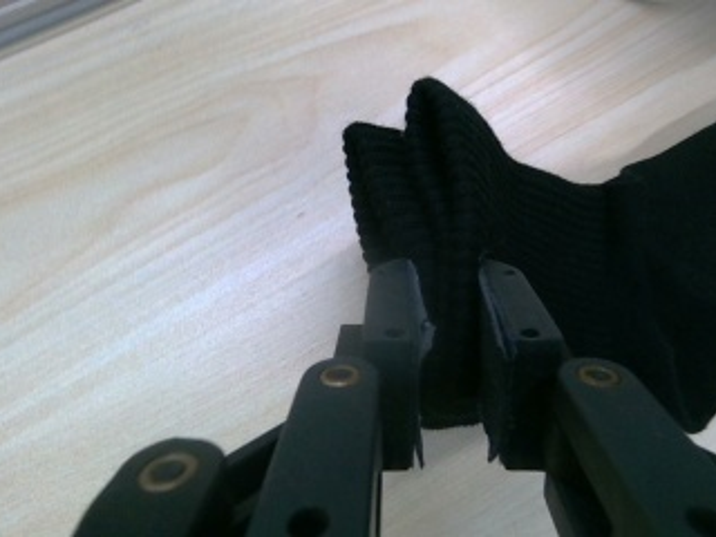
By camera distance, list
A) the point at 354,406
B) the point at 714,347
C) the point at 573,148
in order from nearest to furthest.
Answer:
the point at 354,406 → the point at 714,347 → the point at 573,148

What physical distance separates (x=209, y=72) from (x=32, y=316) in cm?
10.1

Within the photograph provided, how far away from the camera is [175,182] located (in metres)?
0.172

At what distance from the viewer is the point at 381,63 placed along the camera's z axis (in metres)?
0.184

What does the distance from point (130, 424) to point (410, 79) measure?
0.154 meters

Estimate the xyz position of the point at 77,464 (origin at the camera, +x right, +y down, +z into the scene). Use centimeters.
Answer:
(-8.6, 6.1, 15.6)

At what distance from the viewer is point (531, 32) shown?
7.42 inches

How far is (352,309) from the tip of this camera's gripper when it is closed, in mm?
59

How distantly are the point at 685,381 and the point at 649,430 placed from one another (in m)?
0.133

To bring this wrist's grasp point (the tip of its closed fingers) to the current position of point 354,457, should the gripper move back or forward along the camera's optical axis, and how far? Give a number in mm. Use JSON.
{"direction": "back", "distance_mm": 57}

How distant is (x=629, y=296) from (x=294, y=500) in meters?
0.150

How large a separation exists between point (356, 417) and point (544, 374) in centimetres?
3.1

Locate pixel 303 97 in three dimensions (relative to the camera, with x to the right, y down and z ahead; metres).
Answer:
(-0.020, -0.063, 0.180)

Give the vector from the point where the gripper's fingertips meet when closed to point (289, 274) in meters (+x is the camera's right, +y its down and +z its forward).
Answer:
(-0.042, -0.006, 0.056)

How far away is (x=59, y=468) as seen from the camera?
0.156m

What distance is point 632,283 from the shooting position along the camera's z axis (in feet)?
0.530

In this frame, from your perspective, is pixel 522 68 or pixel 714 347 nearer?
pixel 714 347

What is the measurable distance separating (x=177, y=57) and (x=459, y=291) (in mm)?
146

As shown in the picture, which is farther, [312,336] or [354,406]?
[312,336]

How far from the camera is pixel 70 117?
17.5 cm

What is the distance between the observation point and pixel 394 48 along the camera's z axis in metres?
0.185

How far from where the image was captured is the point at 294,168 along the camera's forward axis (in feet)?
0.574

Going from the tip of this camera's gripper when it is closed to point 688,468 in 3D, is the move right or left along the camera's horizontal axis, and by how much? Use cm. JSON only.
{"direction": "right", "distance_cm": 1.7}

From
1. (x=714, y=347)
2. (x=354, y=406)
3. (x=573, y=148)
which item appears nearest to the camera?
(x=354, y=406)

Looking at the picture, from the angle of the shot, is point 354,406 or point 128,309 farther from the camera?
point 128,309

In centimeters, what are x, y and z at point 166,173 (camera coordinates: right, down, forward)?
(-6.5, -3.3, 17.3)

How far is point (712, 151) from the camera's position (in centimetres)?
17.4
